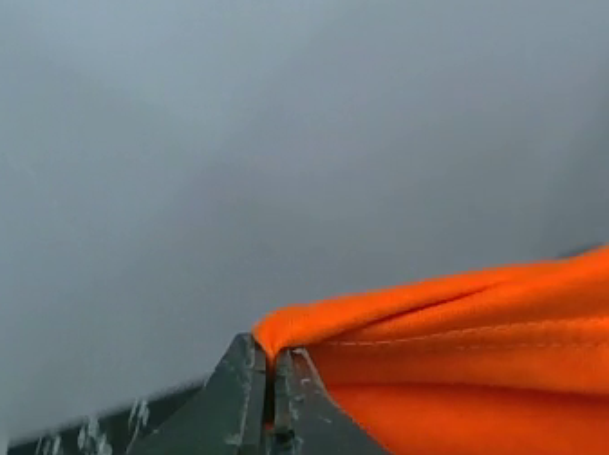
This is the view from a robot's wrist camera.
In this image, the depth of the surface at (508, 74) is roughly thirty-two inches.
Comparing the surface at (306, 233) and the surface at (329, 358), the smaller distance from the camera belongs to the surface at (329, 358).
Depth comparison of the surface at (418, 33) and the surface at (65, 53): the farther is the surface at (418, 33).
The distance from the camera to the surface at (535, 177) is thirty-six inches.
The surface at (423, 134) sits thirty-two inches from the camera.
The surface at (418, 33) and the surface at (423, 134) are five inches apart.
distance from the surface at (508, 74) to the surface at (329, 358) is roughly twenty-eight inches
